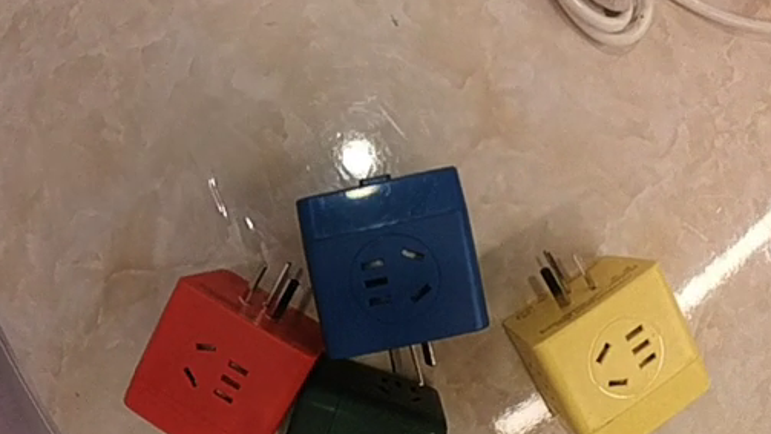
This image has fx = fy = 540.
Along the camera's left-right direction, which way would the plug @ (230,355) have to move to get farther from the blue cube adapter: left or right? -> left
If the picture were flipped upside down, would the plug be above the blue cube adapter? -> yes
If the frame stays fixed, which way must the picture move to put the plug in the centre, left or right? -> right
